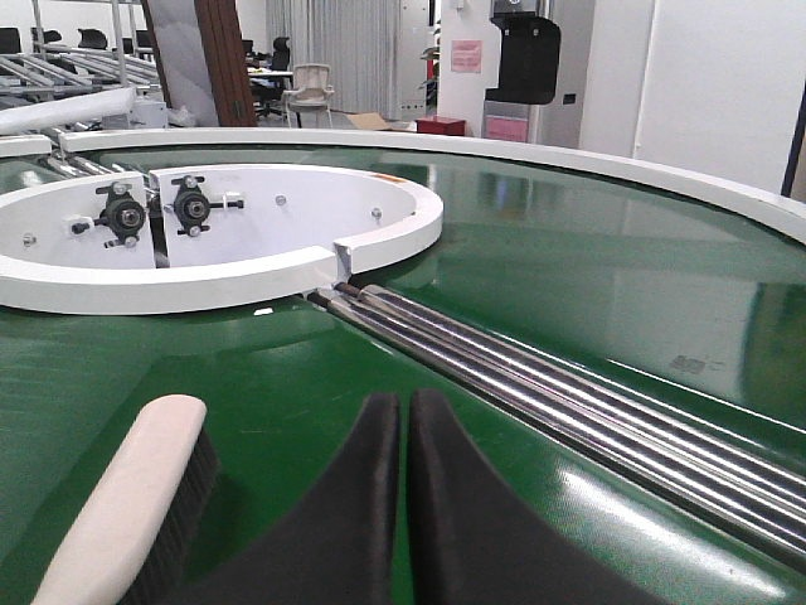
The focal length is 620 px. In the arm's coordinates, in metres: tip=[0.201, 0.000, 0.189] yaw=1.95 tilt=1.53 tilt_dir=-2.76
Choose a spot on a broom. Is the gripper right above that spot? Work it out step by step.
Broom: at (126, 504)
Going straight down, the gripper lands at: (403, 439)
Offset right in the image ≈ -0.116 m
Offset up in the image ≈ 0.115 m (measured parallel to the ground, though from here the point appears below the landing spot)
Image right, in the arm's axes = (cos(yaw), sin(yaw)) = (cos(1.95), sin(1.95)) = (-0.370, 0.929)
Image up, in the arm's axes = (-sin(yaw), cos(yaw)) = (-0.929, -0.370)
Move = offset right × image right + offset up × image up = -0.116 × (-0.370, 0.929) + 0.115 × (-0.929, -0.370) = (-0.064, -0.150) m
Goal = tip + move = (0.201, 0.000) + (-0.064, -0.150) = (0.137, -0.150) m
Distance to move = √((-0.064)² + (-0.150)²) = 0.163 m
Lined up (within 0.02 m)? 0.163 ≥ 0.02, so no
